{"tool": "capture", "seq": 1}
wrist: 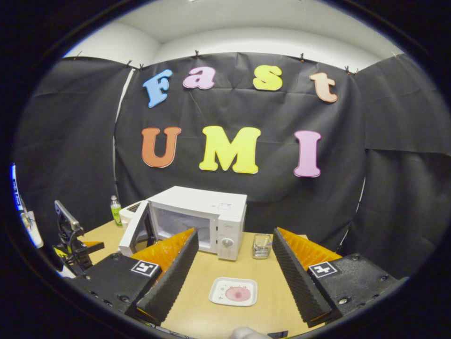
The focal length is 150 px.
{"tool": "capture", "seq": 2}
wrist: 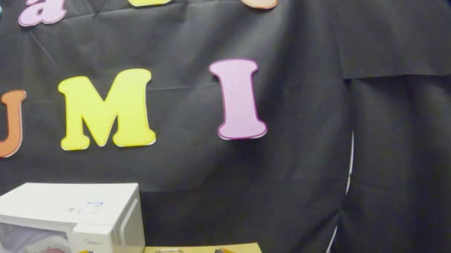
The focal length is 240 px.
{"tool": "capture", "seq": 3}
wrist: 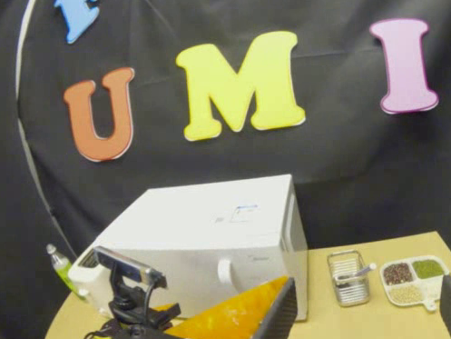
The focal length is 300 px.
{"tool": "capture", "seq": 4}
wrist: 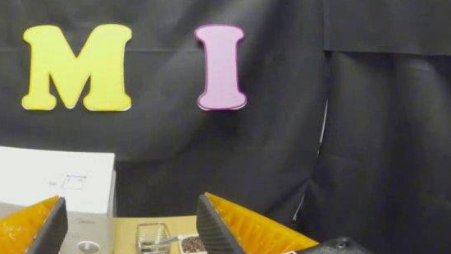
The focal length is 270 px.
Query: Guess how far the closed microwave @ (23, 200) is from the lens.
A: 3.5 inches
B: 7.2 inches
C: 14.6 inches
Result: C
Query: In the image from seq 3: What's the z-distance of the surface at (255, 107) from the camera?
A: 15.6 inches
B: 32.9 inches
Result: B
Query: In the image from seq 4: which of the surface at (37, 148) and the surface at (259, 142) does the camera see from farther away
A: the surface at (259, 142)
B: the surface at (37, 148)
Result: A
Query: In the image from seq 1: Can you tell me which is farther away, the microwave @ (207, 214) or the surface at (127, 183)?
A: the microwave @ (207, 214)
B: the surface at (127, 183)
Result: B
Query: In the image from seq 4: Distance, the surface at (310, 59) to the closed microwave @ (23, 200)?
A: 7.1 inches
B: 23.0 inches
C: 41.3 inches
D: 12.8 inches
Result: C
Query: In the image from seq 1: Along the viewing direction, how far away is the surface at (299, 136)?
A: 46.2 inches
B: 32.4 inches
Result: B
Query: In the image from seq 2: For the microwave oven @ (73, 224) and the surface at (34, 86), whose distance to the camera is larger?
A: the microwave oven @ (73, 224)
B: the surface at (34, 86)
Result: B
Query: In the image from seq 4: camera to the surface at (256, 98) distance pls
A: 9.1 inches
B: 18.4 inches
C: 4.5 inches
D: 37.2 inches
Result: D
